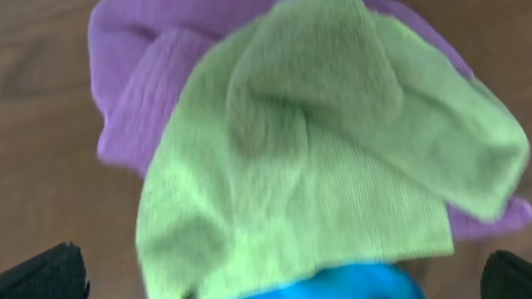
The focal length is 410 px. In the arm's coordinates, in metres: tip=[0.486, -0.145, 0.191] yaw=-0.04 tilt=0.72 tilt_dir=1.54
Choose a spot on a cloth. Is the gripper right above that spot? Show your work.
Cloth: pixel (332, 131)
Going straight down, the gripper lands at: (283, 263)
Error right in the image ≈ 0.027 m
Error up in the image ≈ 0.069 m
Image right, in the arm's axes = (cos(yaw), sin(yaw)) = (cos(-0.04), sin(-0.04)) = (0.999, -0.040)
Image up, in the arm's axes = (-sin(yaw), cos(yaw)) = (0.040, 0.999)
Move = error right × image right + error up × image up = 0.027 × (0.999, -0.040) + 0.069 × (0.040, 0.999) = (0.030, 0.068) m
New position = tip + move = (0.486, -0.145) + (0.030, 0.068) = (0.516, -0.077) m
Distance to move = √(0.030² + 0.068²) = 0.074 m
Lined up (within 0.02 m)? 0.074 ≥ 0.02, so no
